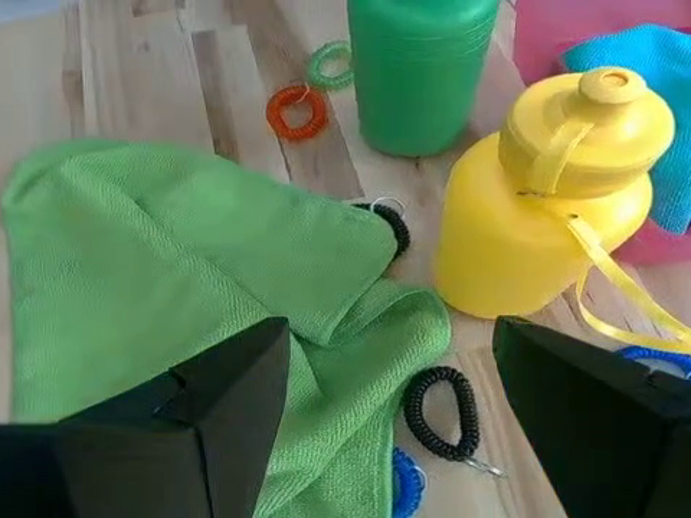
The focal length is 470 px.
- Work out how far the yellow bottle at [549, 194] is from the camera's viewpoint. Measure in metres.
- The camera is 0.166 metres from the yellow bottle at [549, 194].
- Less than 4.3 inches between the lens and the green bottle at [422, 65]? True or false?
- false
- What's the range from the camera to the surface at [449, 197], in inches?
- It's roughly 8.3 inches from the lens.
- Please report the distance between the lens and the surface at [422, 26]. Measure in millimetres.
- Looks like 233 millimetres.
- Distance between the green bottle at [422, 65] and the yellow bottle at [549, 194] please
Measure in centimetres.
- About 12.4 centimetres, straight-line.
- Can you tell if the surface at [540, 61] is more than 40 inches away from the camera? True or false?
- false
